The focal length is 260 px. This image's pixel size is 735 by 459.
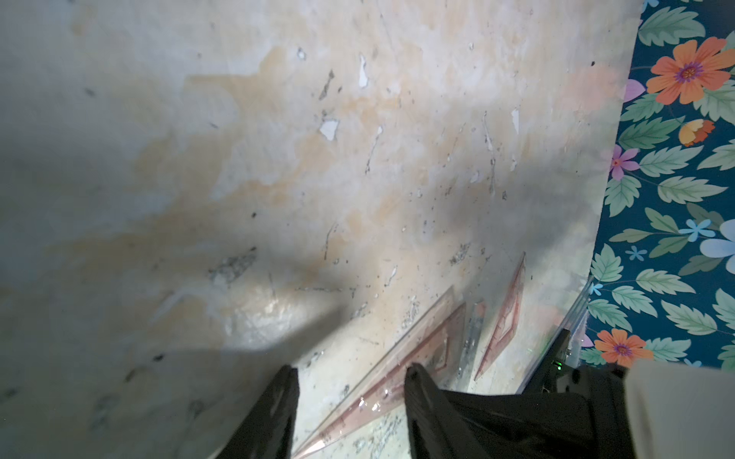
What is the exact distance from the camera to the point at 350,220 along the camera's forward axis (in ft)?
0.34

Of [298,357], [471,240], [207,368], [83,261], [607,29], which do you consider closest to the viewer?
[83,261]

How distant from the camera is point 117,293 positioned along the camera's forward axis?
63 millimetres

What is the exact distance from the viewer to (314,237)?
0.313ft

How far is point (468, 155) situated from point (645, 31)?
0.59 m

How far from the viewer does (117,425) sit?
0.07 meters

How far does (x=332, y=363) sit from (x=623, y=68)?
0.59 metres

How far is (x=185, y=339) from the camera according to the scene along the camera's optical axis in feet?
0.24

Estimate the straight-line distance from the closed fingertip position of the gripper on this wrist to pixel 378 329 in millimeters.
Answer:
35

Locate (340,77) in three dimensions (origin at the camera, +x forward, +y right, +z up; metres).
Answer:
(0.091, -0.005, 0.051)

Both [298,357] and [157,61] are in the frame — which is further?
[298,357]

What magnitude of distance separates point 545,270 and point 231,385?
1.174ft

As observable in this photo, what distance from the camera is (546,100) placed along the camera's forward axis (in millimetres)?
220

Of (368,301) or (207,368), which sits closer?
(207,368)

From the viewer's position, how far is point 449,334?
0.18 m

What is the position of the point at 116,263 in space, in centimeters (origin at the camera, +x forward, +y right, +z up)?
(6.2, -5.7, -0.7)

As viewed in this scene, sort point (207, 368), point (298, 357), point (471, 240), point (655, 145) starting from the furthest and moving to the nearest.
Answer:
point (655, 145) → point (471, 240) → point (298, 357) → point (207, 368)

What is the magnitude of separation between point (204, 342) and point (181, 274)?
0.02 metres

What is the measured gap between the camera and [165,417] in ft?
0.24

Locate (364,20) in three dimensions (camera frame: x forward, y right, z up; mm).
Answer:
(93, 4, 72)

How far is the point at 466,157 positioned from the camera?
0.15 m

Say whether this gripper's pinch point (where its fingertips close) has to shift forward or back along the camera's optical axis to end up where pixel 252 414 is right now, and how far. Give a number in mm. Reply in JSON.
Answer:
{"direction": "back", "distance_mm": 20}

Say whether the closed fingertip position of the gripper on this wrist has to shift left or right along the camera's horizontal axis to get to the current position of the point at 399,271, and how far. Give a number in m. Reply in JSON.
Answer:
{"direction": "right", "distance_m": 0.023}

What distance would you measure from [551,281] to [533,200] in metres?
0.16

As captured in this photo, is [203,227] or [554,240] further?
[554,240]

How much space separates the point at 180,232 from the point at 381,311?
0.299 feet

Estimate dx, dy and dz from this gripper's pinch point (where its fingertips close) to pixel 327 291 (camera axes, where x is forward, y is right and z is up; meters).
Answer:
(0.008, -0.011, 0.028)
